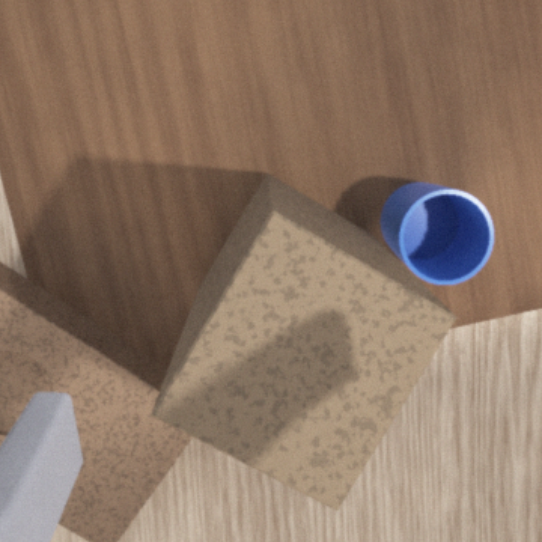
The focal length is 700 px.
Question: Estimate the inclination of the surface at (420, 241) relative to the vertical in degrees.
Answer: 90

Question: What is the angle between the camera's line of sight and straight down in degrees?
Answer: 12

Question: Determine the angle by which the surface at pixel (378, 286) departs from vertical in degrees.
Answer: 89

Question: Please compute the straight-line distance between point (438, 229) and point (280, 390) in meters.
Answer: 0.16

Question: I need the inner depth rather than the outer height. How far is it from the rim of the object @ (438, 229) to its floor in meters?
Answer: 0.04

